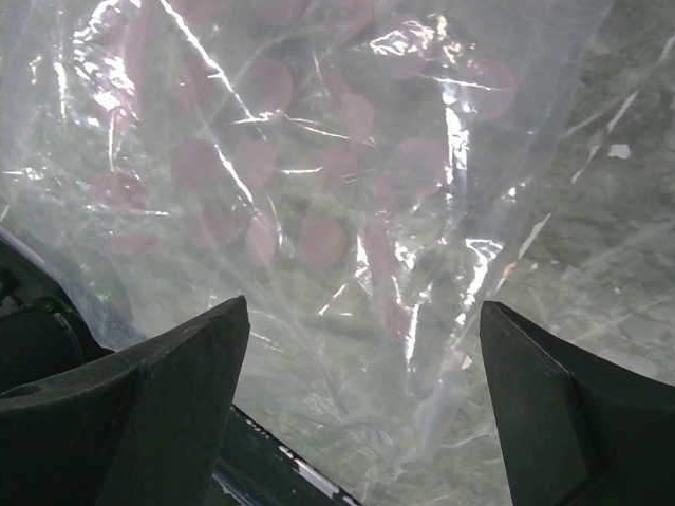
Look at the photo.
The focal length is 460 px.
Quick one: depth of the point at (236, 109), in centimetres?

25.3 centimetres

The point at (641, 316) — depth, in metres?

0.189 metres

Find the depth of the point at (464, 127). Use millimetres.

202 millimetres

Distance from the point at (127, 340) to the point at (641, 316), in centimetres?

32.6 centimetres

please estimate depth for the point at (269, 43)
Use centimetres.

23.3 centimetres

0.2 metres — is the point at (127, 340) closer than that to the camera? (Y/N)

N

